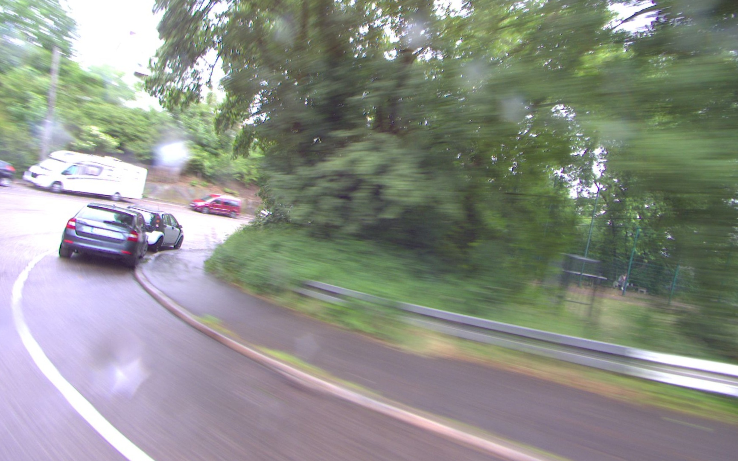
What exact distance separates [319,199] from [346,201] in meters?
1.68

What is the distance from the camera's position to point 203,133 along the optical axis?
4321 centimetres

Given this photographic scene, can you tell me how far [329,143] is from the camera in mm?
9979

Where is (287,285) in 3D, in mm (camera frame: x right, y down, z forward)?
(-1558, 1007, 7988)

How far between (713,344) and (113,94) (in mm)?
48879

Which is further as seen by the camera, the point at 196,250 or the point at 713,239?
the point at 196,250

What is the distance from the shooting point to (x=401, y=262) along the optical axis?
8.75m

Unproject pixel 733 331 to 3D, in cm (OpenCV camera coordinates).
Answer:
(495, 133, 572)

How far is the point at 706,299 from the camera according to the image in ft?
18.9

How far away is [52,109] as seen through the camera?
2980 centimetres

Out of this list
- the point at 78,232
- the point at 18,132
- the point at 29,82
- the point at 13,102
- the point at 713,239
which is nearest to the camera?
the point at 713,239

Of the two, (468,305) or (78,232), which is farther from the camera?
(78,232)

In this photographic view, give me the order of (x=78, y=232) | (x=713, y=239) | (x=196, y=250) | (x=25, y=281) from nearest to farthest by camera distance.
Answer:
(x=713, y=239)
(x=25, y=281)
(x=78, y=232)
(x=196, y=250)

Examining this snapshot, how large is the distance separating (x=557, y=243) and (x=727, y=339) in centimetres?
385

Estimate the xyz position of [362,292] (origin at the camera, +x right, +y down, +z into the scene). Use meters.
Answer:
(-0.11, 1.02, 7.13)

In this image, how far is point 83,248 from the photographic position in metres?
10.0

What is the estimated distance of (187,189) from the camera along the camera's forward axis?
41.9m

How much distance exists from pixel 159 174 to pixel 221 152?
7.43 metres

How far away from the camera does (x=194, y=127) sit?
142 feet

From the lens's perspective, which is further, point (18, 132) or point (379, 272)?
point (18, 132)

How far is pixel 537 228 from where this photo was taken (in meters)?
9.91

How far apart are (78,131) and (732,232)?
4252 centimetres

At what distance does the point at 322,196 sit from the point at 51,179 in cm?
2623
